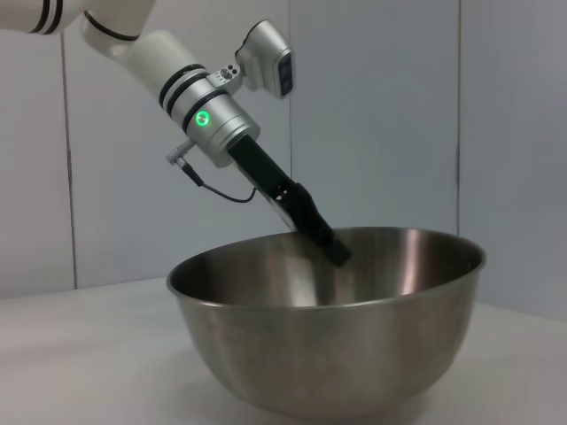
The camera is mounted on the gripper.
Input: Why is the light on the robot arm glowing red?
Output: The light on the arm is actually glowing green, not red.
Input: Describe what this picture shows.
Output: A white and silver robot arm with a black gripper reaches down into a large bowl on a white surface, with pale panels behind it.
Input: What distance is the bowl at (x=337, y=354) from the camera at in centimetres?
Output: 29.0 cm.
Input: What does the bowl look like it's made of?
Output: Brushed metal, probably stainless steel
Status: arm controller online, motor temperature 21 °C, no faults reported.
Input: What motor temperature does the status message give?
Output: The motor temperature is given as 21 °C.
